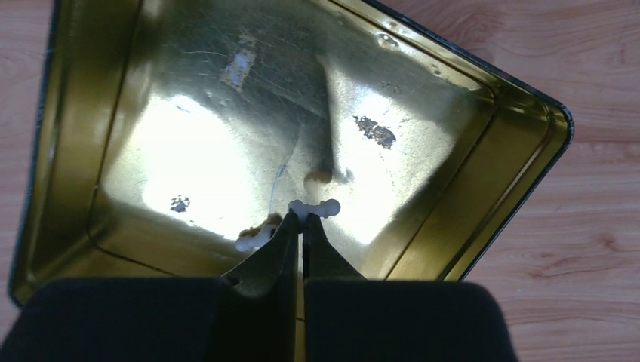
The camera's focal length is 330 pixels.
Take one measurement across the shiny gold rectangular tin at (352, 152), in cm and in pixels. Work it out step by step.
Physical size ≈ 19.4 cm
Endpoints: (35, 152), (561, 152)
Size in pixels = 561 − 35 = 526 px
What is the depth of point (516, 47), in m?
0.15
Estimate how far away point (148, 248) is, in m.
0.19
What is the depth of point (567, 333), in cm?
22.1
